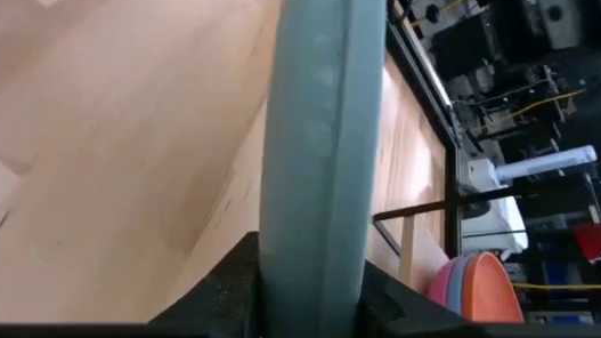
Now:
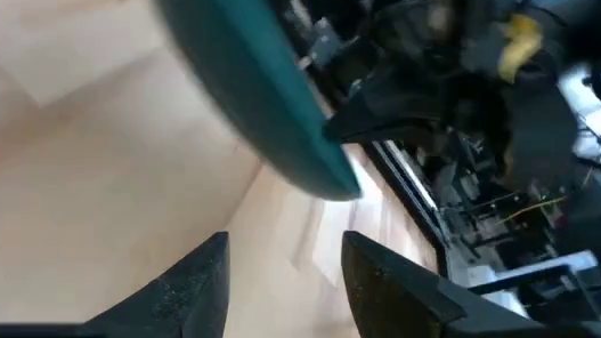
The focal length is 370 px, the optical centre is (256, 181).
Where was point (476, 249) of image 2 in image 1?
[479, 143]
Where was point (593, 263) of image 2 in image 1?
[593, 157]
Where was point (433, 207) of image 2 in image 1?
[448, 104]
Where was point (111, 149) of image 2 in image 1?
[127, 54]
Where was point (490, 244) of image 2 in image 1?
[495, 138]
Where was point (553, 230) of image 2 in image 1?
[562, 124]
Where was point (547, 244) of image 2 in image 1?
[552, 139]
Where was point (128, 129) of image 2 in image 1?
[142, 30]
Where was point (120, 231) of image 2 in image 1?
[145, 142]
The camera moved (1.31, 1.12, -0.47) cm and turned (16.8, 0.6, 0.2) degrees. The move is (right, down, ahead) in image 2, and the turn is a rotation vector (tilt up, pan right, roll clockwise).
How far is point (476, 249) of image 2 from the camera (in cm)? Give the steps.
In image 1: (479, 143)
Lens distortion: small
Without the rotation = (479, 143) rotated by (-16.8, -0.6, -0.2) degrees = (477, 252)
Disparity in y = 252 − 249 = 3 px, too small to triangulate
Depth by eye ≈ 379.3 cm
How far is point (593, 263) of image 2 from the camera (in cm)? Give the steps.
In image 1: (593, 157)
Lens distortion: small
Without the rotation = (593, 157) rotated by (-16.8, -0.6, -0.2) degrees = (594, 266)
Disparity in y = 266 − 263 = 3 px, too small to triangulate
Depth by eye ≈ 337.3 cm
